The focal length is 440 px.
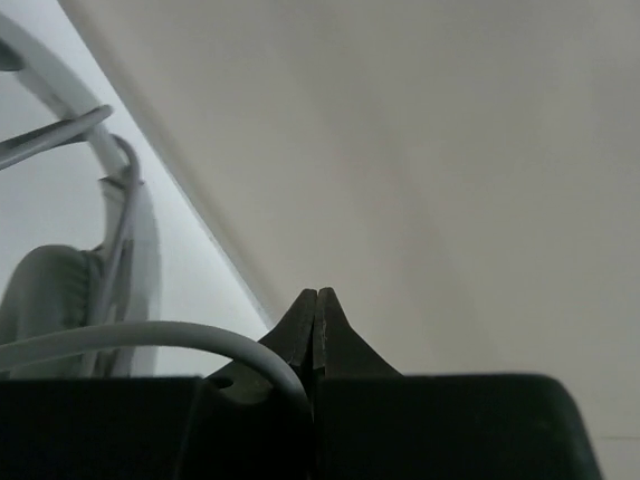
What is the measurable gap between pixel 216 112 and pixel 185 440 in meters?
0.525

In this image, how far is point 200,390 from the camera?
3.5 cm

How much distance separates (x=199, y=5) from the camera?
0.449 m

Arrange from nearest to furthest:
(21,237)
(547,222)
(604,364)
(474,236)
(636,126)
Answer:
(636,126) → (21,237) → (547,222) → (474,236) → (604,364)

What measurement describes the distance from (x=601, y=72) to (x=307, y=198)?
0.323 meters

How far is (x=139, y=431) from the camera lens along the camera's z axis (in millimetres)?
32

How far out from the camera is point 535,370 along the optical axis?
0.576 meters

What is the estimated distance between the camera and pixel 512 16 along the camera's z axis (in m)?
0.358

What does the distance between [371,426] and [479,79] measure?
0.422 metres

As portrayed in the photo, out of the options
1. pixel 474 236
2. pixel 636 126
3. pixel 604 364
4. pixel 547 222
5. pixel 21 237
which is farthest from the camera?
pixel 604 364

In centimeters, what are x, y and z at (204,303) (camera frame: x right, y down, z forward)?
(-14.8, 8.1, 57.3)

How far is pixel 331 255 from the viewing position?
1.913 feet

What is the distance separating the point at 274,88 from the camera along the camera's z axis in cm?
47.4

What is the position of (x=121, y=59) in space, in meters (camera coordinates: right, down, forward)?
(-0.234, -0.212, 0.522)

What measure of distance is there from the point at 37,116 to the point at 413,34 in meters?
0.375

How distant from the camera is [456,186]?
46.4 cm

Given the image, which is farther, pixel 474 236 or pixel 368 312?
pixel 368 312

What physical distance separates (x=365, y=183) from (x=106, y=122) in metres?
0.305

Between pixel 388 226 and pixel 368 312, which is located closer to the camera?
pixel 388 226

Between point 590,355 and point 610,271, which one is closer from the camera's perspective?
point 610,271

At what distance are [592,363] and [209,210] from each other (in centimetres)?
53.4

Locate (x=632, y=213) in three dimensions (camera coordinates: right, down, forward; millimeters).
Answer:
(302, -25, 413)

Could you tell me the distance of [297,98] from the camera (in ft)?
1.543
